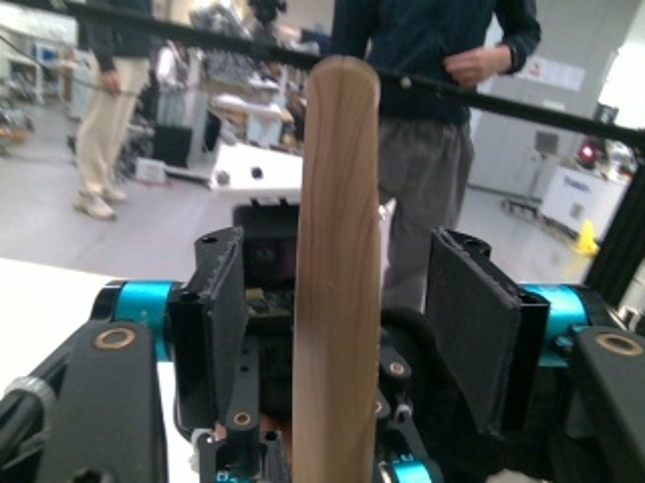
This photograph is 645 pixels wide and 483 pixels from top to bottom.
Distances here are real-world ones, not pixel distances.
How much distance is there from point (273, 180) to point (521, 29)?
3.586 ft

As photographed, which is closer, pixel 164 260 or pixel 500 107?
pixel 500 107

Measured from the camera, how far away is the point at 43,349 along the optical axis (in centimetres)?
41.6

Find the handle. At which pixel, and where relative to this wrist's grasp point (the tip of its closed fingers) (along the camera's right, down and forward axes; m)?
(335,272), offset (0.000, -0.001, -0.031)

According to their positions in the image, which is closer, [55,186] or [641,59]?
[55,186]

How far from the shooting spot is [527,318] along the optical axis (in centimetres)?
7.0

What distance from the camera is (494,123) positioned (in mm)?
4626

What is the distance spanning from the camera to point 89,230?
213.7 cm

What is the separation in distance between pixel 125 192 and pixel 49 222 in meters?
0.75

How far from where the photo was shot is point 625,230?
1096mm

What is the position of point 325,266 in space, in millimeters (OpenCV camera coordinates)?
(0, 5, 85)

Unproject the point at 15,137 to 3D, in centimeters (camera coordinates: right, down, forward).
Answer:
(-235.4, -79.5, 317.4)

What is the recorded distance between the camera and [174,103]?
3.35 metres

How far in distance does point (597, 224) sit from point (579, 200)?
0.29 meters

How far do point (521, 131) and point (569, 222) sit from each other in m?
1.09

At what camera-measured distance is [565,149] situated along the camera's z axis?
4.57 metres

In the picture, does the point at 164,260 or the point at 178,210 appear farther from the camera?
the point at 178,210

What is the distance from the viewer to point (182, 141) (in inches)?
130.16
